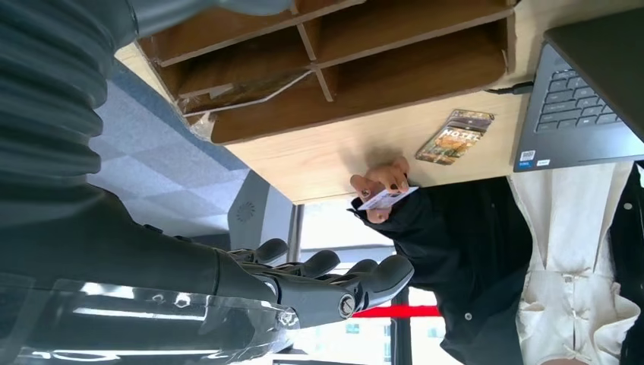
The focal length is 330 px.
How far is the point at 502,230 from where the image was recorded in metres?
0.68

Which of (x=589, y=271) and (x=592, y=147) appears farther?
(x=589, y=271)

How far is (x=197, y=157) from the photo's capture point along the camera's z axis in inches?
83.60

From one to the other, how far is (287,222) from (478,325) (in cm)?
99.5

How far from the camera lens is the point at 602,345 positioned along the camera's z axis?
2.106 feet

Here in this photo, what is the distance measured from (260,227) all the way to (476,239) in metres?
0.88

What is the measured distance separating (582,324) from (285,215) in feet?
3.66

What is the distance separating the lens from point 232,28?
190 mm

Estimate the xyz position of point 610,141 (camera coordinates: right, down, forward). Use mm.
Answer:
(363, -57, 406)

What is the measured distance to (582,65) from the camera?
235 mm

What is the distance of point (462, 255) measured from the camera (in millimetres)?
672

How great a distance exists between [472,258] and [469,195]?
0.14 m

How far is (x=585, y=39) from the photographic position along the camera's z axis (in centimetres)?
25.4

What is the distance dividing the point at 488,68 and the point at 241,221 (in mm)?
1318

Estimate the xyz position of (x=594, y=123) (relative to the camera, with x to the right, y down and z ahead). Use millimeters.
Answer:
(319, -74, 377)

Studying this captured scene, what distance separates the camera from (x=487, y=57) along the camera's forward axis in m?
0.17

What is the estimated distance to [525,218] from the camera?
67.8 cm

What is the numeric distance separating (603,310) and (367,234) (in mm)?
2793

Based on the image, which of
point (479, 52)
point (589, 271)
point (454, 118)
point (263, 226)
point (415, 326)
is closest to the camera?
point (479, 52)

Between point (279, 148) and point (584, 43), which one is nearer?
point (584, 43)

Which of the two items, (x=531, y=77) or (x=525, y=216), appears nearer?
(x=531, y=77)

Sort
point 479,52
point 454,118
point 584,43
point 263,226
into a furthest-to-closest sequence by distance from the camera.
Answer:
point 263,226 → point 454,118 → point 584,43 → point 479,52

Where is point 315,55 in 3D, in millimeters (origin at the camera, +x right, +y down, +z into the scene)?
(-3, -74, 184)
